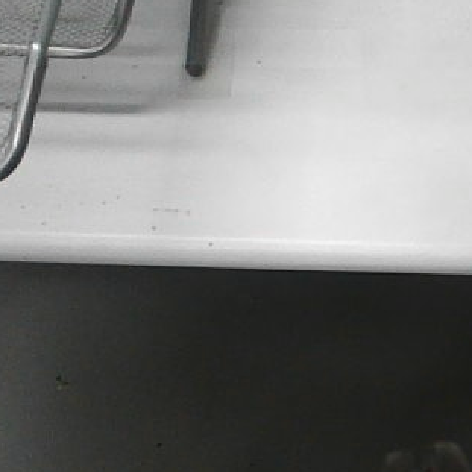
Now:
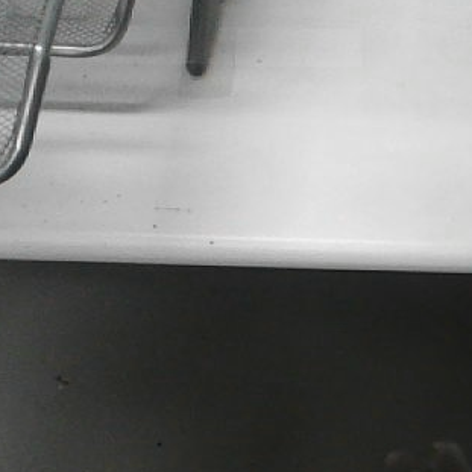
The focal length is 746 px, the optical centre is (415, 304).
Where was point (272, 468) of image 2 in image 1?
[272, 468]
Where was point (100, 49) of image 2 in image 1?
[99, 50]
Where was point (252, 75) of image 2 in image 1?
[252, 75]
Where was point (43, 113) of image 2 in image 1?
[40, 113]
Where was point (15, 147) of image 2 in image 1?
[11, 147]
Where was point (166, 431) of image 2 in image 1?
[165, 432]
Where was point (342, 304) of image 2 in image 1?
[341, 304]
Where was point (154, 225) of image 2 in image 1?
[153, 227]
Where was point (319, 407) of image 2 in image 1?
[319, 407]
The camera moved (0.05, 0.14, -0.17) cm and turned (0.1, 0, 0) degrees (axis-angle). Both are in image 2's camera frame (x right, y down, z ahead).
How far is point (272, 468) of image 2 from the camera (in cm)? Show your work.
Match in image 1: (272, 468)
Lens distortion: small
Corrected for the turn = (272, 468) rotated by (-0.1, 0, 0) degrees = (272, 469)
Disparity in y = 469 - 468 = 1 px, too small to triangulate
Depth by eye ≈ 111.3 cm
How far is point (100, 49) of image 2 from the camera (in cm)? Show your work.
Match in image 1: (99, 50)
Lens distortion: small
Corrected for the turn = (99, 50) rotated by (-0.1, 0, 0) degrees = (99, 51)
Disparity in y = 51 - 49 = 2 px, too small to triangulate
Depth by eye ≈ 39.2 cm
